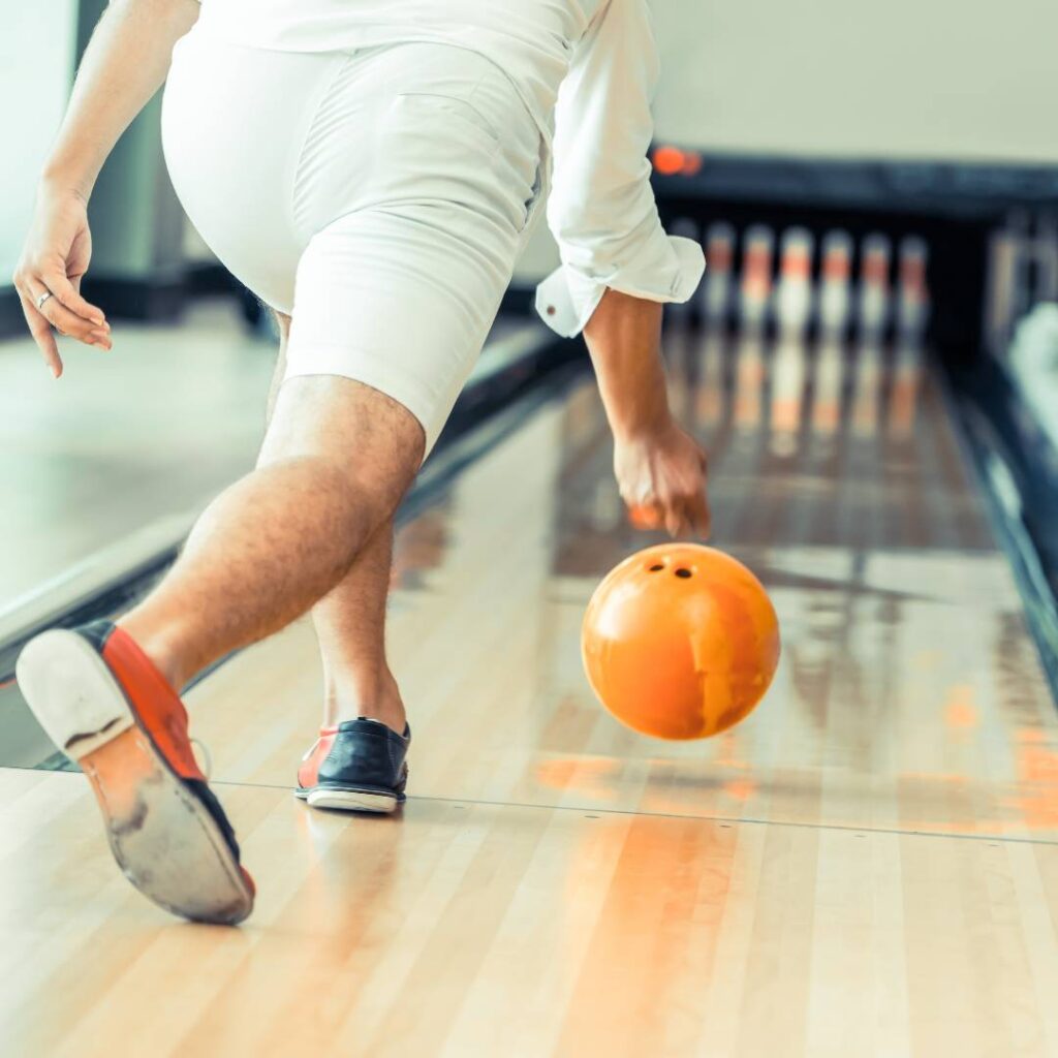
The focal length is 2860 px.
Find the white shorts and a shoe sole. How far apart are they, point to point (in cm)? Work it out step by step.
White shorts: pixel (359, 201), depth ≈ 263.7 cm
Shoe sole: pixel (132, 784), depth ≈ 240.8 cm
Gap across the image ≈ 54.7 cm
Depth gap = 263.7 - 240.8 = 22.9 cm
Distance = sqrt(gap across the image^2 + depth gap^2) = sqrt(54.7^2 + 22.9^2) = 59.3 cm
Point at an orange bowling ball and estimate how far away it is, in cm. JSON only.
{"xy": [680, 642], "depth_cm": 315.1}
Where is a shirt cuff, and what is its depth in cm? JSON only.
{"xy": [647, 283], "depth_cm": 306.9}
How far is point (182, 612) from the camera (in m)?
2.388
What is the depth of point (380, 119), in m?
2.636
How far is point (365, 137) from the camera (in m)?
2.640
